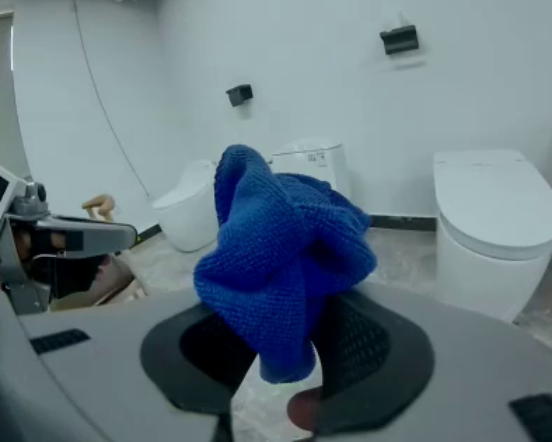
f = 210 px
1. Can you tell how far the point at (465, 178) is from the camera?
0.55m
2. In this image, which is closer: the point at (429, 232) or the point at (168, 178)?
the point at (429, 232)
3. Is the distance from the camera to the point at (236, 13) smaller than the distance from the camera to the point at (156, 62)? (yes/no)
yes
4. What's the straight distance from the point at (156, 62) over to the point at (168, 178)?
1.31m
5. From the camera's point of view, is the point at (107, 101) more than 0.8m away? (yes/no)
yes
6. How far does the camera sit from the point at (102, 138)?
1.61m
